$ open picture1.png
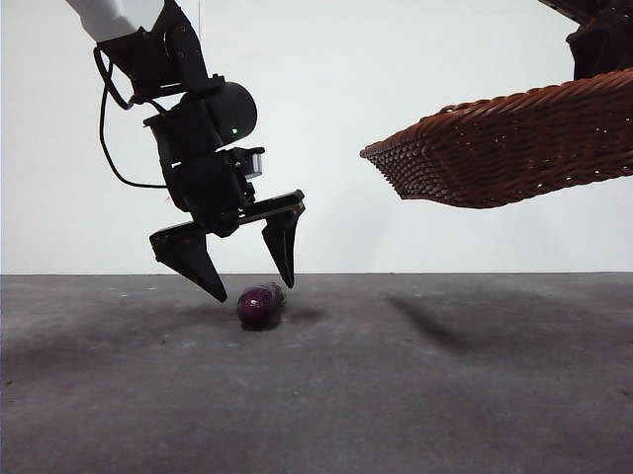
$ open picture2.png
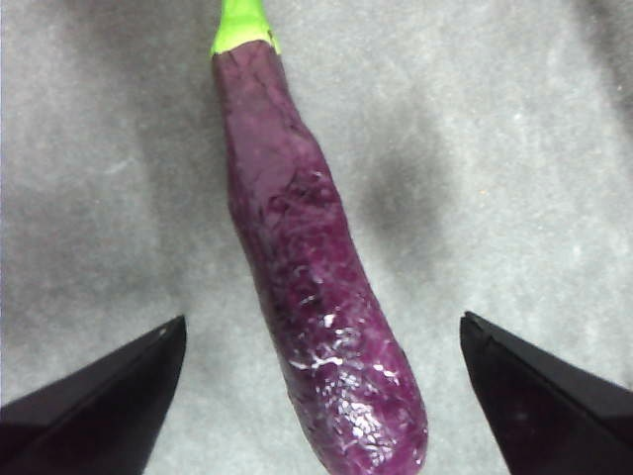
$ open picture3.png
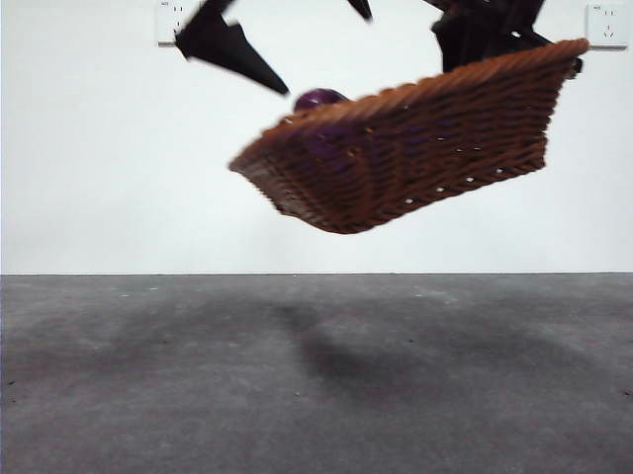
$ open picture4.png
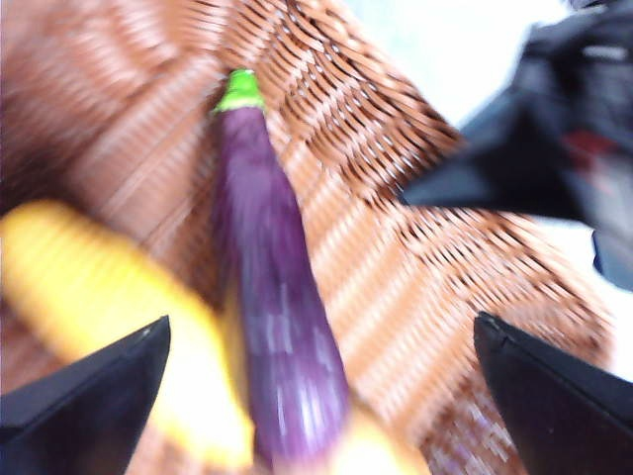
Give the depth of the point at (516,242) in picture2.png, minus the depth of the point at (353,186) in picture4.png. -46 millimetres
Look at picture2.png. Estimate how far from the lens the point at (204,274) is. 162 millimetres
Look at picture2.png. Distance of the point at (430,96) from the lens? 183 millimetres
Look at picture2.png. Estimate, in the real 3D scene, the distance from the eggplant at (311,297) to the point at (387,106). 92 millimetres
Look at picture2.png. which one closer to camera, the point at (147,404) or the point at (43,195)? the point at (147,404)
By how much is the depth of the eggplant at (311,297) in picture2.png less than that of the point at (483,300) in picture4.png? 115 millimetres
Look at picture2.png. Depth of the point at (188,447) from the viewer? 159 millimetres
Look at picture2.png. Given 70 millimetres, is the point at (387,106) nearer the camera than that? no
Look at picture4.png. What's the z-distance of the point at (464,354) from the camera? 248 millimetres
